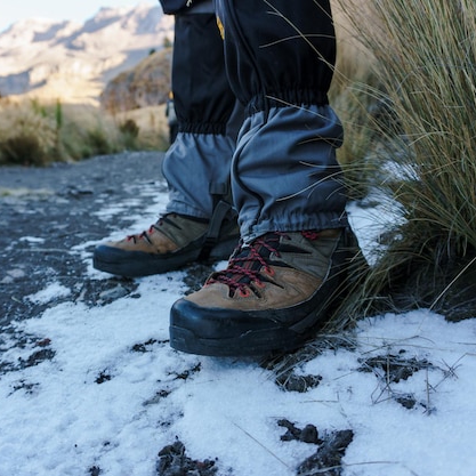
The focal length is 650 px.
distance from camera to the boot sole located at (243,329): 79.3cm
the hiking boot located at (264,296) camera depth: 82.2cm
